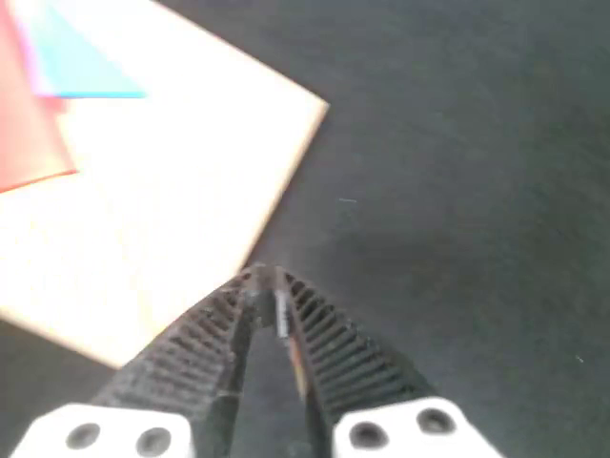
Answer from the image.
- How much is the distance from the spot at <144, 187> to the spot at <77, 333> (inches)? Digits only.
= 2.5
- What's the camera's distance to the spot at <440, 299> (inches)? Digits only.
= 6.9
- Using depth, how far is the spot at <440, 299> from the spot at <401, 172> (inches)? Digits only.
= 2.1
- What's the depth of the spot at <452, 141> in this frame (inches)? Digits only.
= 6.4
